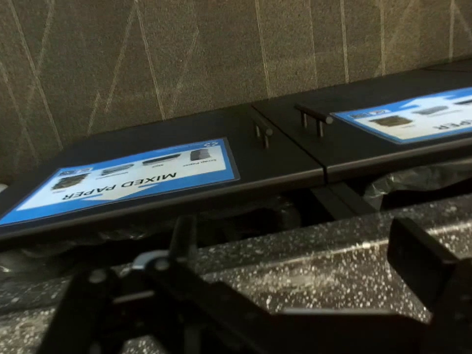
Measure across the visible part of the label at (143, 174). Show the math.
Physical size ≈ 28.8 cm
Opposite edges: (26, 198), (231, 157)
Apparent size = sqrt((231 - 26)^2 + (198 - 157)^2) = 209 px
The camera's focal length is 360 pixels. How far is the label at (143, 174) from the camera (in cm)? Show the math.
Depth = focal length * physical size / apparent size = 360 * 28.8 / 209 = 49.6 cm
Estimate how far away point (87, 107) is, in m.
0.984
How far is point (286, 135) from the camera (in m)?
0.559
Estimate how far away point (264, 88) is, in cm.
99.1
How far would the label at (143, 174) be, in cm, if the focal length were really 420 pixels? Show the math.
Depth = focal length * physical size / apparent size = 420 * 28.8 / 209 = 57.9 cm
